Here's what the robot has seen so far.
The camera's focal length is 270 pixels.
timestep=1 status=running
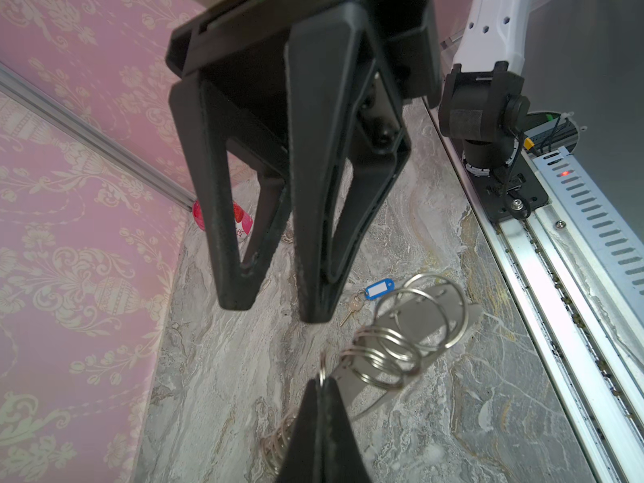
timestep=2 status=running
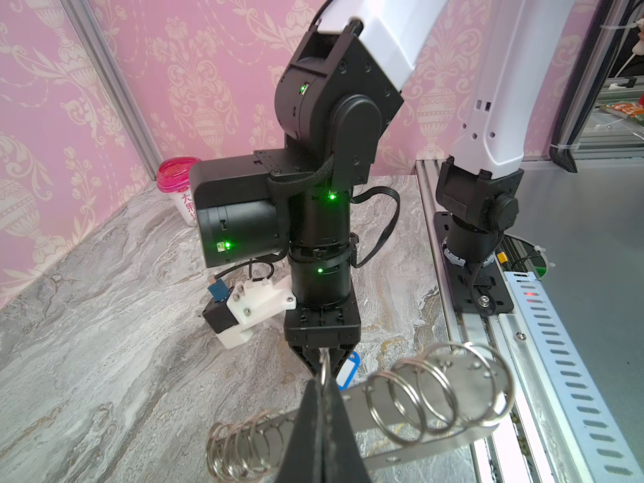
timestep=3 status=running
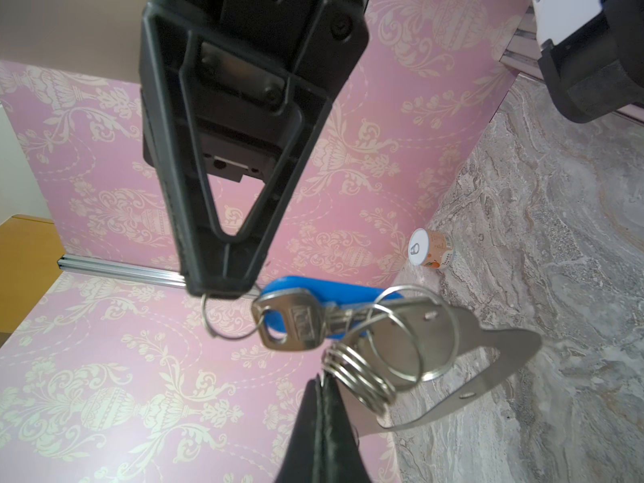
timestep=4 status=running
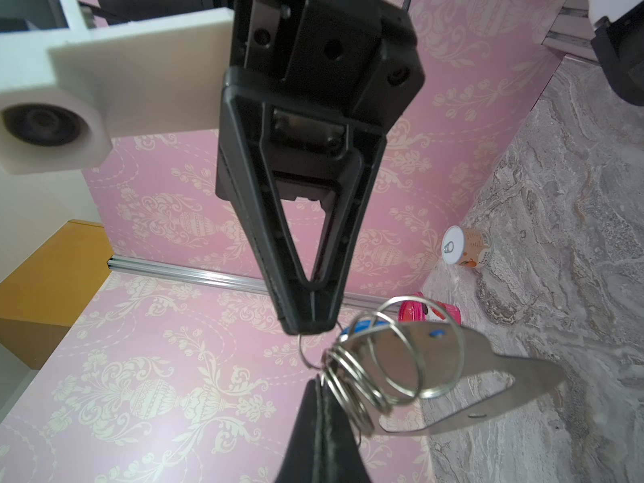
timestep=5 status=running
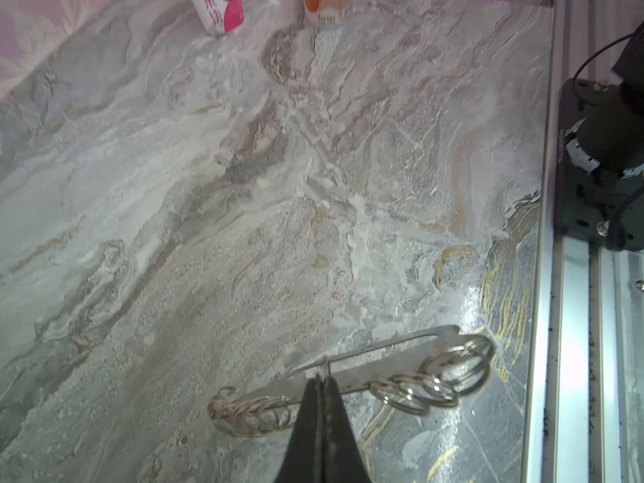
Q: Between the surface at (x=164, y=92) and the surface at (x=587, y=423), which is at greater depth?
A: The surface at (x=164, y=92)
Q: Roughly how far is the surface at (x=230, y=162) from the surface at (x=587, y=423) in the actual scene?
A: 41.4 centimetres
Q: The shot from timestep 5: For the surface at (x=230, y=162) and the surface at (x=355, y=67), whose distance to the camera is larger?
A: The surface at (x=355, y=67)
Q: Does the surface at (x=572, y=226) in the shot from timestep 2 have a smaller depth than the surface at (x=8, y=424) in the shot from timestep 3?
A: Yes
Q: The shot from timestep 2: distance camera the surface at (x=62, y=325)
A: 41.4 centimetres
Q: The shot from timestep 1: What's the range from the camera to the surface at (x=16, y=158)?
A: 53.8 centimetres
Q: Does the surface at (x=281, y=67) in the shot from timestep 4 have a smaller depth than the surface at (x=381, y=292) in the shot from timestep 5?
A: Yes
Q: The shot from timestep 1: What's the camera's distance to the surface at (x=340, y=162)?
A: 7.7 centimetres
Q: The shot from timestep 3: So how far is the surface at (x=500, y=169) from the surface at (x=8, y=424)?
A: 104.0 centimetres
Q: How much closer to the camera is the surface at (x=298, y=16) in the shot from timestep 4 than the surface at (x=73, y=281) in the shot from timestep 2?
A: 39.8 centimetres
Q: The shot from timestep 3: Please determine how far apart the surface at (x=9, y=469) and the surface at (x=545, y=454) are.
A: 87.9 centimetres
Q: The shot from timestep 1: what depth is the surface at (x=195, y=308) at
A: 63.3 centimetres
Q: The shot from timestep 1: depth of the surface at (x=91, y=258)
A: 60.1 centimetres
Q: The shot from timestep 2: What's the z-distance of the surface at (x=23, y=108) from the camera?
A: 50.0 centimetres
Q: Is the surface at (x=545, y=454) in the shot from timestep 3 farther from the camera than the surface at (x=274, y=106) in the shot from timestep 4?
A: Yes
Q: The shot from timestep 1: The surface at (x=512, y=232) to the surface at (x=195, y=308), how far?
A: 63.3 centimetres
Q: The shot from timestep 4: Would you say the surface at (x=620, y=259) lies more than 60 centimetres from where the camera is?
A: No
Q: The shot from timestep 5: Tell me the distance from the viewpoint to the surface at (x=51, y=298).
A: 26.5 centimetres
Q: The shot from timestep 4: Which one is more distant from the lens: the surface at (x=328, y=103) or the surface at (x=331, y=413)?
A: The surface at (x=328, y=103)
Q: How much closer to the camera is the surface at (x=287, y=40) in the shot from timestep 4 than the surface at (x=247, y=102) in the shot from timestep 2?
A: 55.1 centimetres
